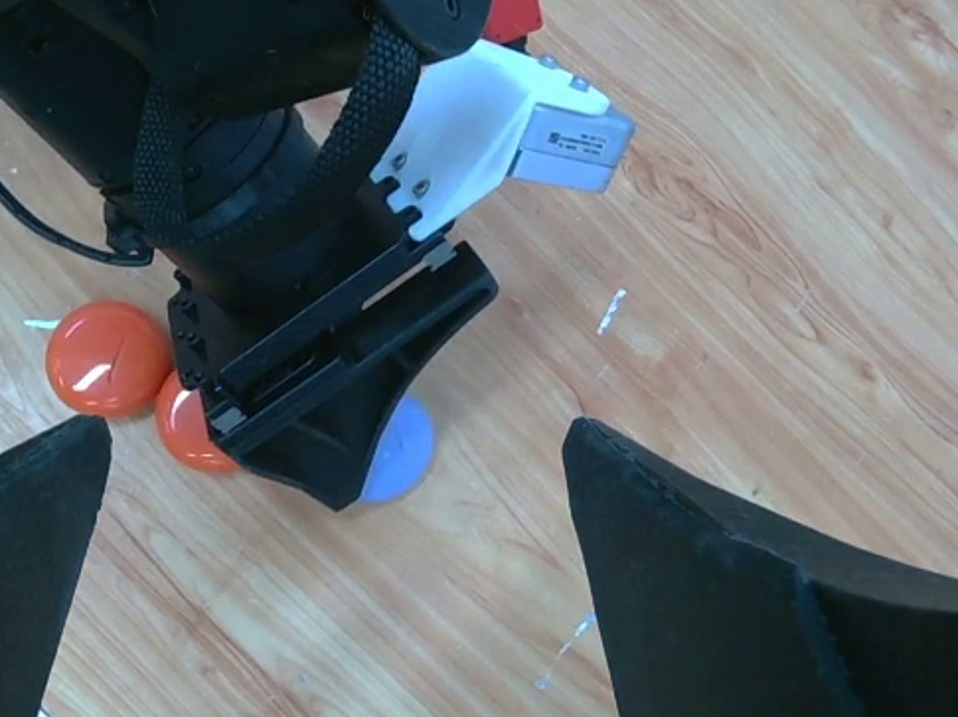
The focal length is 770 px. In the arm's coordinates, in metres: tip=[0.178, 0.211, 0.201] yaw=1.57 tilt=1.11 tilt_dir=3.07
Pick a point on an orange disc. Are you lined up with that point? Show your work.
Orange disc: pixel (107, 362)
Going straight down, the gripper lands at: (298, 477)
Error right in the picture ≈ -0.076 m
Error up in the picture ≈ 0.048 m
Picture right, in the arm's axes = (cos(yaw), sin(yaw)) = (cos(1.57), sin(1.57)) = (0.001, 1.000)
Picture up, in the arm's axes = (-sin(yaw), cos(yaw)) = (-1.000, 0.001)
Move = error right × picture right + error up × picture up = -0.076 × (0.001, 1.000) + 0.048 × (-1.000, 0.001) = (-0.048, -0.076) m
New position = tip + move = (0.178, 0.211) + (-0.048, -0.076) = (0.130, 0.135) m
Distance to move = √((-0.048)² + (-0.076)²) = 0.090 m
Lined up (within 0.02 m)? 0.090 ≥ 0.02, so no
